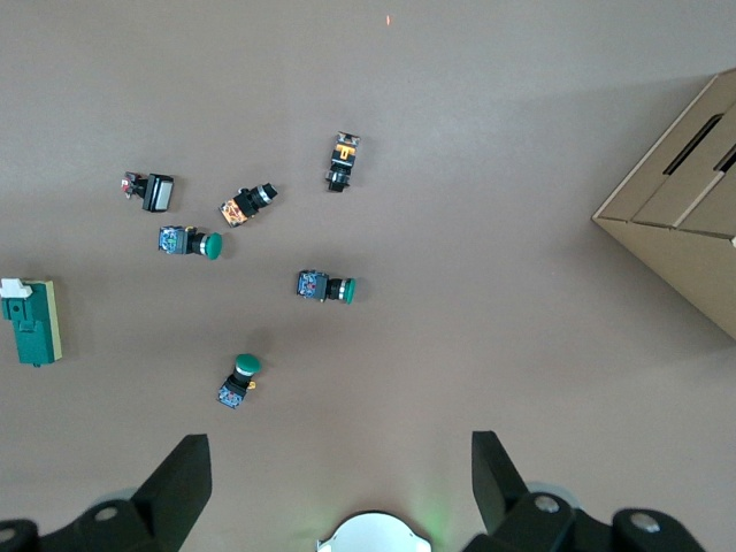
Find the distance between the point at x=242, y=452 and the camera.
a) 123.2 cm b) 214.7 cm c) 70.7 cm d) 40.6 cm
c
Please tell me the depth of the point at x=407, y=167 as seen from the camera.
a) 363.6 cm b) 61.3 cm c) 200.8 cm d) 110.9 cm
b
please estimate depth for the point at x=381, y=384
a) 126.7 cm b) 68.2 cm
b
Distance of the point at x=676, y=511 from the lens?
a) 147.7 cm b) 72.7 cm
b
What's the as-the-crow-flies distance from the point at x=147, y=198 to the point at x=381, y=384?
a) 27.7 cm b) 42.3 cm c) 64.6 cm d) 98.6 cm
b
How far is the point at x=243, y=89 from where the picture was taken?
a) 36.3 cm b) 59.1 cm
b
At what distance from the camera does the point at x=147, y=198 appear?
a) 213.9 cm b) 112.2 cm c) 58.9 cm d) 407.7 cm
c
